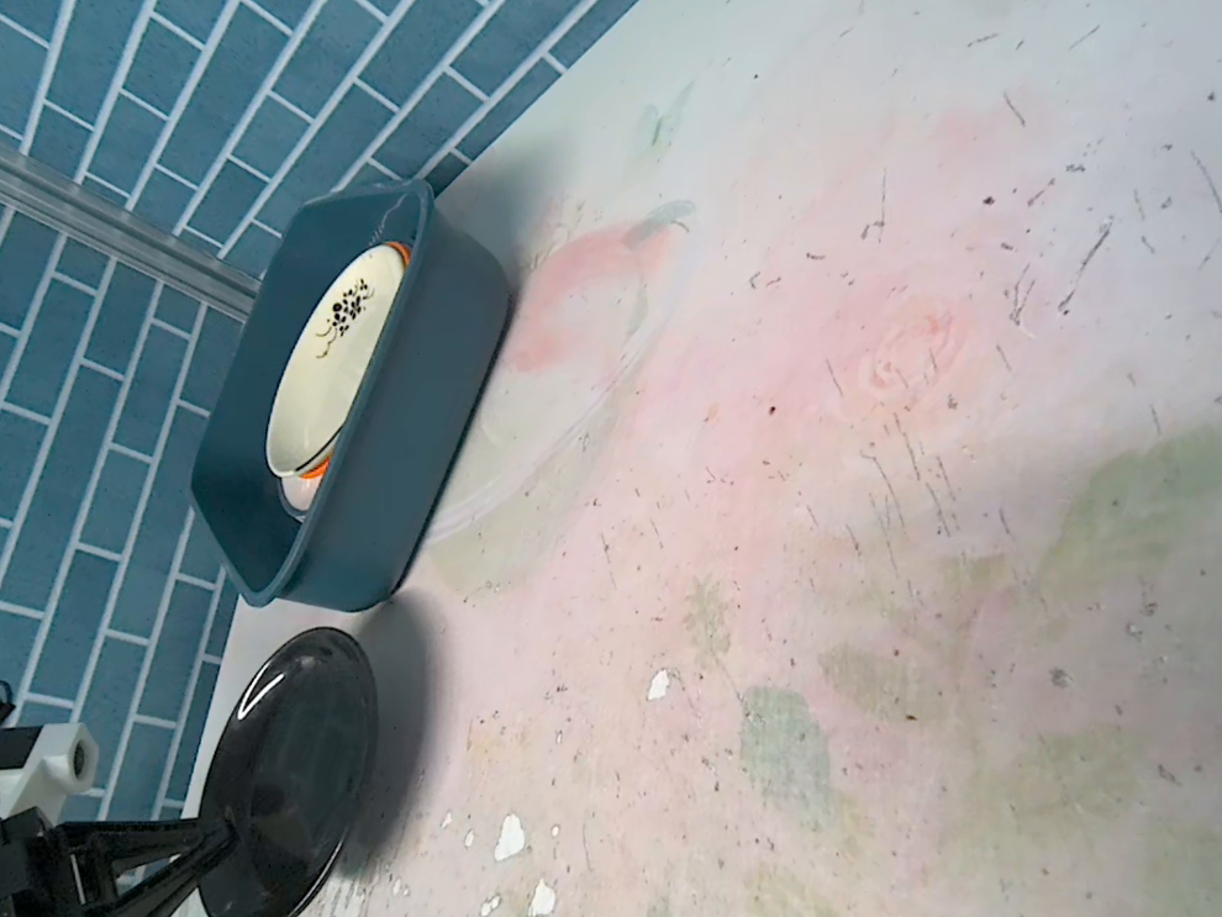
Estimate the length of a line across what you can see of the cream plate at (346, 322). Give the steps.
Physical size ≈ 15.5 cm
Edges: (281, 475), (378, 246)
Apparent size = √((378 - 281)² + (475 - 246)²) = 249 px
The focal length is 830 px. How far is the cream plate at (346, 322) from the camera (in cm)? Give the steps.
Distance from the camera = focal length · physical size / apparent size = 830 · 15.5 / 249 = 51.7 cm
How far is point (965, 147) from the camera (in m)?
0.285
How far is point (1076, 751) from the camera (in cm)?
20.5
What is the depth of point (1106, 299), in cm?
23.2
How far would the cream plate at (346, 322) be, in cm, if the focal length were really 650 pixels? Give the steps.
Distance from the camera = focal length · physical size / apparent size = 650 · 15.5 / 249 = 40.5 cm
